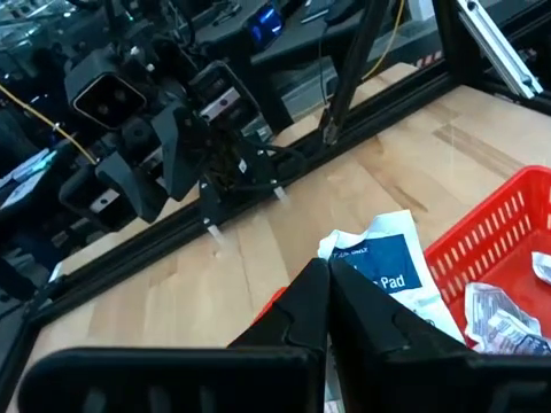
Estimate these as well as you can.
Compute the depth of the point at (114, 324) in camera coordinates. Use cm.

48.4 cm

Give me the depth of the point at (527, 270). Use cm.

27.0 cm

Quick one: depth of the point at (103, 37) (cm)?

34.2 cm

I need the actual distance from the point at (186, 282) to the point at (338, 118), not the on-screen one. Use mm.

289 mm

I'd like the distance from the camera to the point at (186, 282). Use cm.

47.6 cm

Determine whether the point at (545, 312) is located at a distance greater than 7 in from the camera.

Yep

